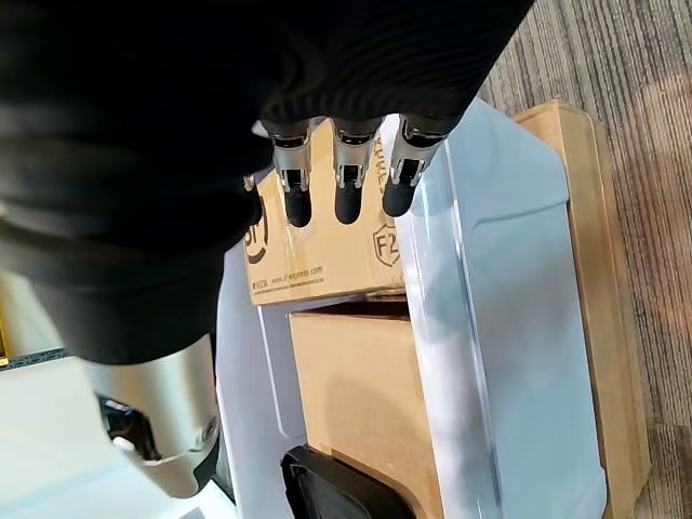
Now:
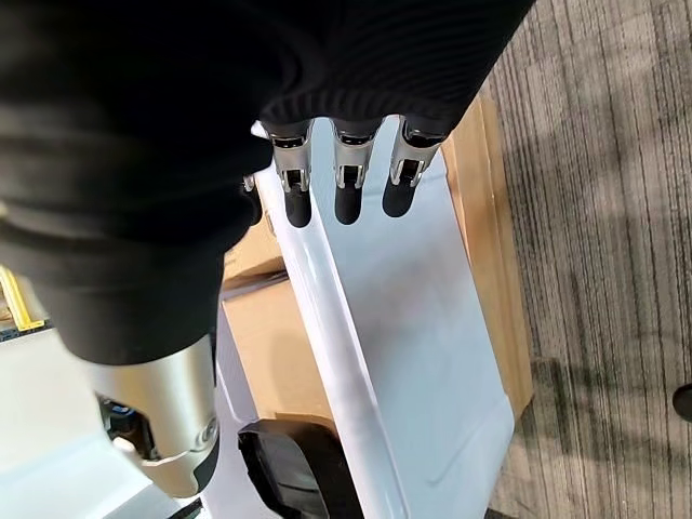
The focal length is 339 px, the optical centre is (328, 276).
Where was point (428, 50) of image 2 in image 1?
on the gripper
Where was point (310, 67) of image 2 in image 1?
on the gripper
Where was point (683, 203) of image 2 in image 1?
out of view
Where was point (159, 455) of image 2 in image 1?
on the gripper
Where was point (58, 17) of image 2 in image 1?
on the gripper
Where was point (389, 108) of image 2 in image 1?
on the gripper
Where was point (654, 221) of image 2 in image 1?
out of view
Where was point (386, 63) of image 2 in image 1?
on the gripper
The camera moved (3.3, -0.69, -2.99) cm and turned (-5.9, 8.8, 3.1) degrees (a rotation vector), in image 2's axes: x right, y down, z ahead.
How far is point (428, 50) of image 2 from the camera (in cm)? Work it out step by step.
Same point in image 1: it moves with the camera, so can't triangulate
Depth ≈ 6.1 cm
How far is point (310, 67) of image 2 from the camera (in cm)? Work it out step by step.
Same point in image 1: it moves with the camera, so can't triangulate
Depth ≈ 6.0 cm
